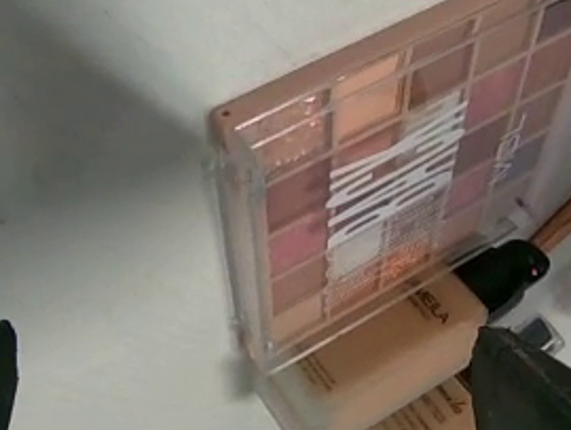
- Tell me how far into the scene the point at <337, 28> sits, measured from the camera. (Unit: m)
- 0.170 metres.
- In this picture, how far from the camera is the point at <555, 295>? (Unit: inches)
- 15.3 inches.
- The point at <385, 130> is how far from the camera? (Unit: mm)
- 193 millimetres.
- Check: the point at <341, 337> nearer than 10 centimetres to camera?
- Nope.
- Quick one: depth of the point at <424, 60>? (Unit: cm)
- 18.5 centimetres.
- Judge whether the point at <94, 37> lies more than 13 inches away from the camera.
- Nope.
